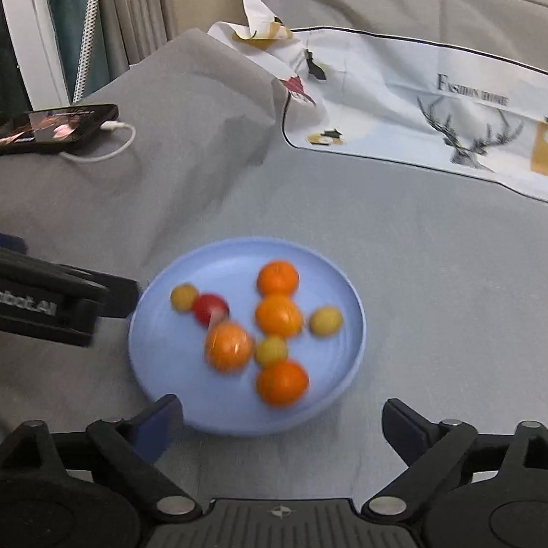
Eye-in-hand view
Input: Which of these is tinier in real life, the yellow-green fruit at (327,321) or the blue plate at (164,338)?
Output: the yellow-green fruit
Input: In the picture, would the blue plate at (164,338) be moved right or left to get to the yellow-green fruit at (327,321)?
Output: right
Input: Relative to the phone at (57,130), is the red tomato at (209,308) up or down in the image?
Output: down
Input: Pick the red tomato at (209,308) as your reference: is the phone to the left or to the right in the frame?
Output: left
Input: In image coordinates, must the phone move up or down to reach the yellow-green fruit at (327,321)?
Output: down
